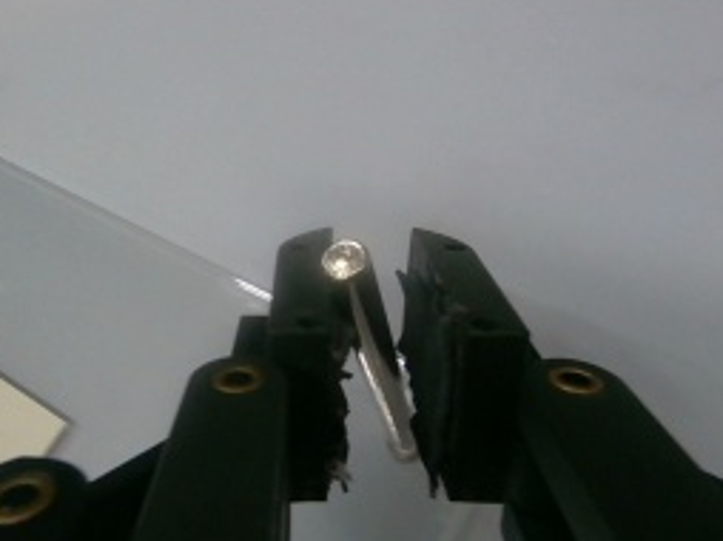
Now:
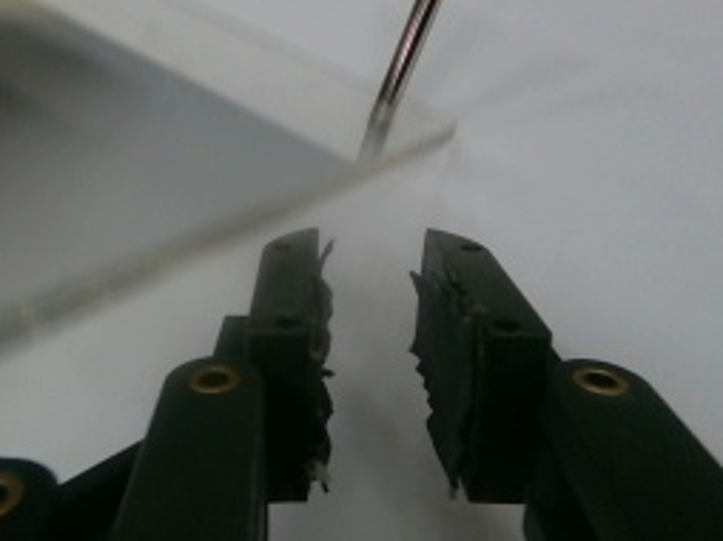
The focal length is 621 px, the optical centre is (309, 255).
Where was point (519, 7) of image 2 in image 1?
[595, 164]
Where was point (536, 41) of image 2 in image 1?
[624, 215]
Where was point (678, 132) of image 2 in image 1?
out of view
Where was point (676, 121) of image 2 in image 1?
out of view
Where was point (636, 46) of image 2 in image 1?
out of view
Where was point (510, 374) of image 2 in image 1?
on the gripper
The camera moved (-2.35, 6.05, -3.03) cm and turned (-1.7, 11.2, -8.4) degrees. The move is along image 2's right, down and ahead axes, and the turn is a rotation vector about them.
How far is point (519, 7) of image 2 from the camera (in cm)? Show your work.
Match in image 1: (595, 164)
Lens distortion: small
Without the rotation = (595, 164) rotated by (1.7, -11.2, 8.4) degrees = (470, 183)
Parallax in y = 183 - 7 = 176 px
Pixels from centre = 183 - 255 = -72 px
Depth = (focal length * move down - pixels from centre * move ahead) / parallax = (621 * 6.05 - (-72) * (-3.03)) / 176 = (3757.05 - 218.16) / 176 = 3538.89 / 176 = 20.1 cm
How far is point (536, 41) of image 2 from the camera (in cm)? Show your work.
Match in image 1: (624, 215)
Lens distortion: small
Without the rotation = (624, 215) rotated by (1.7, -11.2, 8.4) degrees = (488, 235)
Parallax in y = 235 - 41 = 194 px
Pixels from centre = 235 - 255 = -20 px
Depth = (focal length * move down - pixels from centre * move ahead) / parallax = (621 * 6.05 - (-20) * (-3.03)) / 194 = (3757.05 - 60.6) / 194 = 3696.45 / 194 = 19.1 cm
